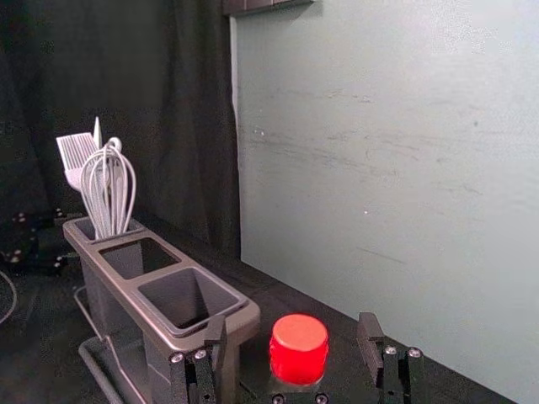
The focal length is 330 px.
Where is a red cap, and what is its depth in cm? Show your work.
Location: (299, 348)
Edge pixels: (269, 349), (328, 349)
Apparent span = 328 − 269 = 59 px
Real span ≈ 3.3 cm
Depth = focal length × real span / apparent span = 330 × 3.3 / 59 = 18.5 cm
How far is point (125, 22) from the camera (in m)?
0.78
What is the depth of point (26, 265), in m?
0.38
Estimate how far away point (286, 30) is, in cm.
79.1
